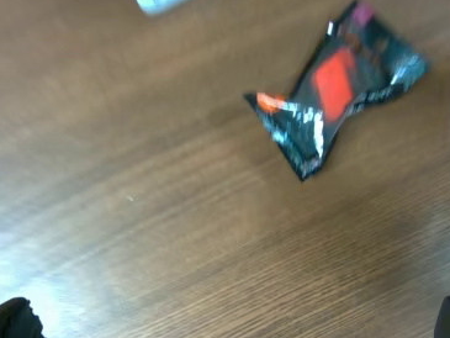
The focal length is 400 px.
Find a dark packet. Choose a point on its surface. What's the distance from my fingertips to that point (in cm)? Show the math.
Where the fingertips would meet: at (233, 318), depth ≈ 9.5 cm
Dark packet: at (364, 69), depth ≈ 31.4 cm
Forward = object depth − fingertip depth = 31.4 − 9.5 = 21.9 cm
Right of the fingertips ≈ 10.1 cm
Down from the fingertips ≈ -11.8 cm
Total distance = √(forward² + right² + down²) = √(21.9² + 10.1² + (-11.8)²) = 26.8 cm
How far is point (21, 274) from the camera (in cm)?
29.7
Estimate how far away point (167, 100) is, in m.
0.317
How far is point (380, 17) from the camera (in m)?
0.332
